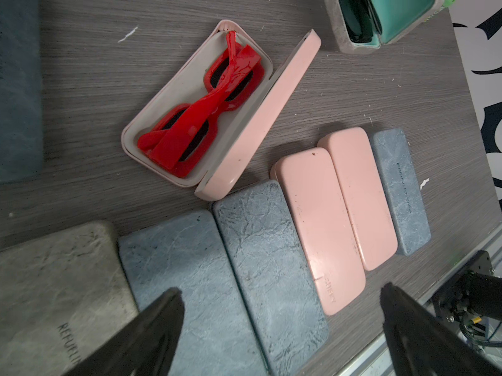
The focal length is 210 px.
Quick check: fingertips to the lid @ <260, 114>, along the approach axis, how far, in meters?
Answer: 0.089 meters.
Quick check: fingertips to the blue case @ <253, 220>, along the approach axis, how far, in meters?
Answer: 0.090 meters.
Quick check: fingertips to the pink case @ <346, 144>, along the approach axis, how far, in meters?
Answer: 0.182 meters.
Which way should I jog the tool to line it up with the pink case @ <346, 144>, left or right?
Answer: Right.
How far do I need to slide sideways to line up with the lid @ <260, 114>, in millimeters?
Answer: Left 13 millimeters.
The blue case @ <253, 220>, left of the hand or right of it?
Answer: Left.
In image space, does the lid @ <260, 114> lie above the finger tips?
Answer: Yes.
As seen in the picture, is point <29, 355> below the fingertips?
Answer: Yes.
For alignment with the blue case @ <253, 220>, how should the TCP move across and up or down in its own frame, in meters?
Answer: Left 0.022 meters / down 0.025 meters.
